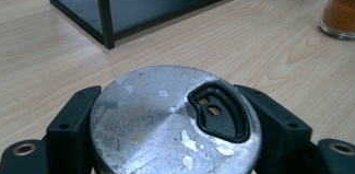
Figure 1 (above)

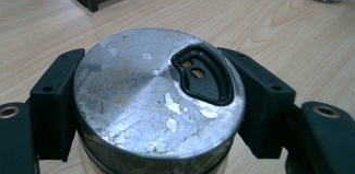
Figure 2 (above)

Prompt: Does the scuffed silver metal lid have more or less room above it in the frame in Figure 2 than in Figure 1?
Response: Less

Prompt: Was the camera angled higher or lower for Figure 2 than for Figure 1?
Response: Lower

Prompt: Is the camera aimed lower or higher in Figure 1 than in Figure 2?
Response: Higher

